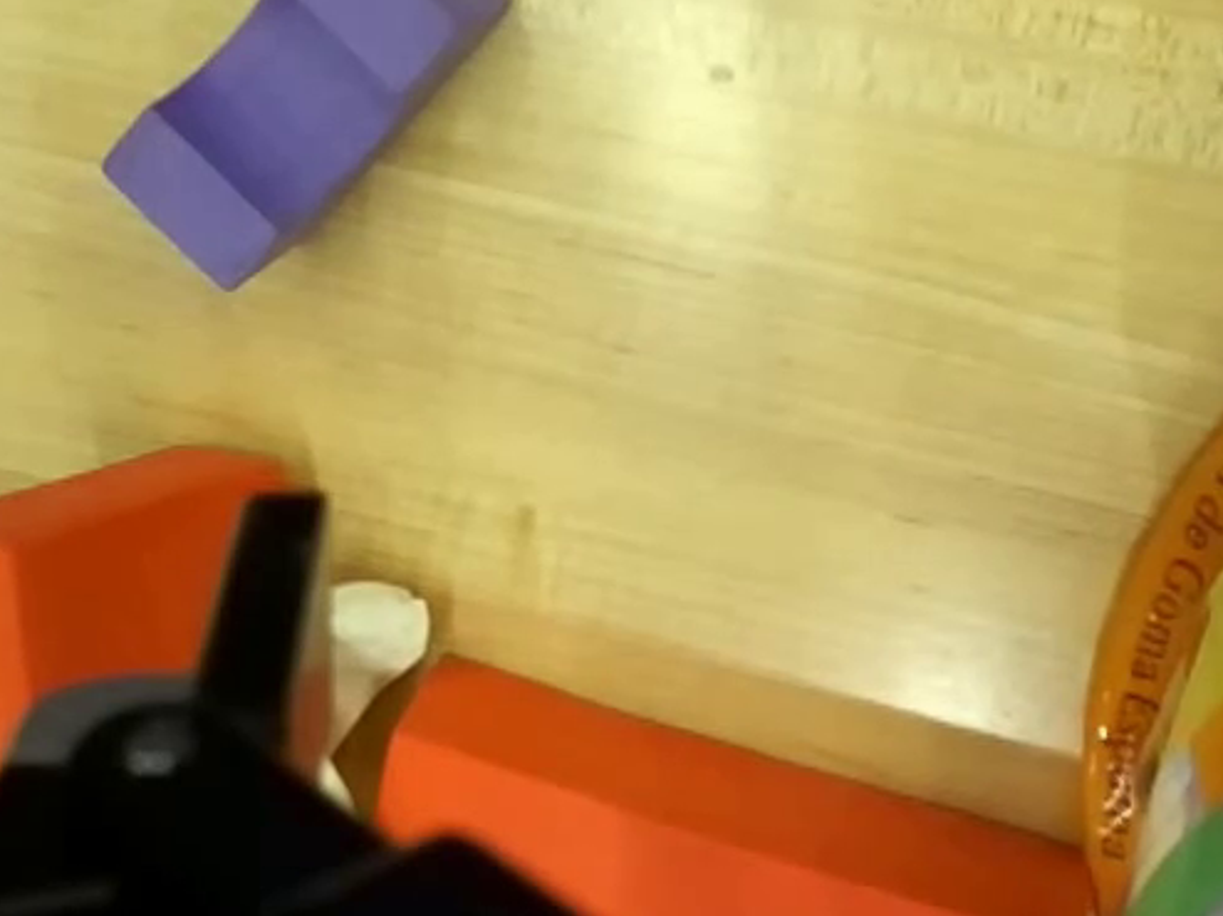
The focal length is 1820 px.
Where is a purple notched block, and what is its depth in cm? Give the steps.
Position in the image: (238, 157)
Edge pixels: (240, 25), (377, 148)
Span in the image = sqrt((377 - 240)**2 + (148 - 25)**2) = 184 px
Actual span ~ 3.7 cm
Distance = focal length * actual span / span in the image = 1820 * 3.7 / 184 = 36.6 cm
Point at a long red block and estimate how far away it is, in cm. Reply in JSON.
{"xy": [766, 875], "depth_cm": 38.0}
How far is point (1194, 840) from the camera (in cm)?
25.8
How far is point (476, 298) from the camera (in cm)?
39.4
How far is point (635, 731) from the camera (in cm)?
41.2
